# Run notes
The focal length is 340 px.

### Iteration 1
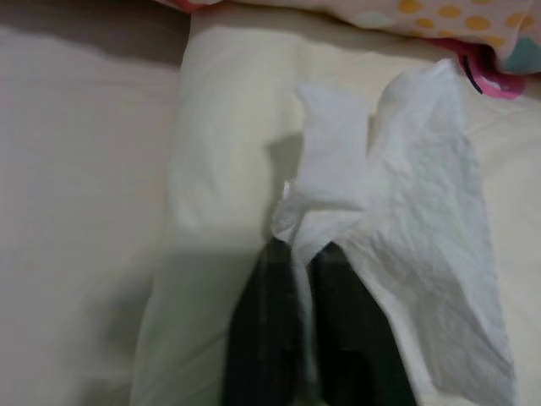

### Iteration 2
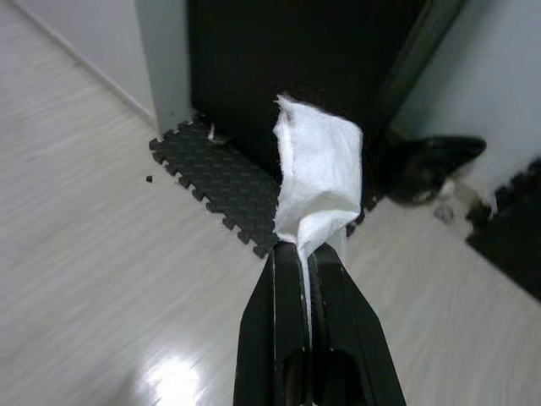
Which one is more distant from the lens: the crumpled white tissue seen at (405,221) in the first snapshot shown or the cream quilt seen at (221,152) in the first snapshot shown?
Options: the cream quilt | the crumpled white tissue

the cream quilt

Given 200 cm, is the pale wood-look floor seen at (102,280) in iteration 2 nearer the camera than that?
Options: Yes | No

Yes

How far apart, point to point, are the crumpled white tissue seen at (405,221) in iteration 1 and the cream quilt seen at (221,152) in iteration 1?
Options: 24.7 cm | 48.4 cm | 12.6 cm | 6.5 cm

6.5 cm

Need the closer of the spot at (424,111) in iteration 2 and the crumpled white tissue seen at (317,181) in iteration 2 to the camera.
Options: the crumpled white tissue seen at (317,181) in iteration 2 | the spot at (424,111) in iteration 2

the crumpled white tissue seen at (317,181) in iteration 2

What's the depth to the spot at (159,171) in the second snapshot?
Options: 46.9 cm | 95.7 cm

95.7 cm

